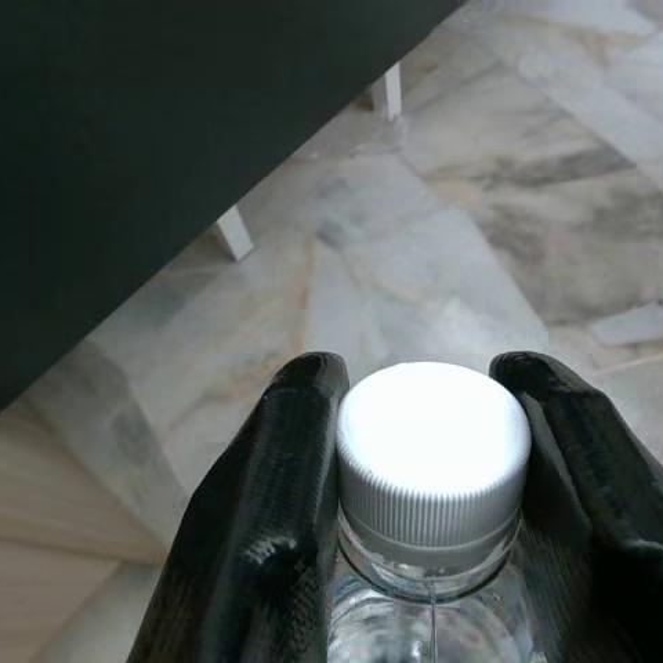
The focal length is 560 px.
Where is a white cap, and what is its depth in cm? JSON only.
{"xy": [434, 438], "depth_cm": 7.4}
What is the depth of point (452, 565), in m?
0.074
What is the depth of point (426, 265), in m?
0.917
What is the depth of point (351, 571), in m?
0.077
